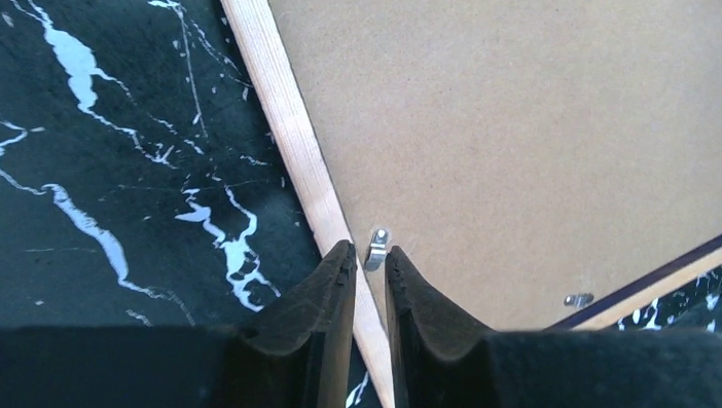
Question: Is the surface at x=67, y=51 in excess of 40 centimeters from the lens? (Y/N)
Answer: N.

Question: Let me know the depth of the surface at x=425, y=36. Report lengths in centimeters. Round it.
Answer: Approx. 18 centimeters.

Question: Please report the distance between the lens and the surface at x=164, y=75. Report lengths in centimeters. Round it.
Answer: Approx. 17 centimeters.

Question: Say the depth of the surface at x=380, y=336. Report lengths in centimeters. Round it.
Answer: Approx. 24 centimeters.

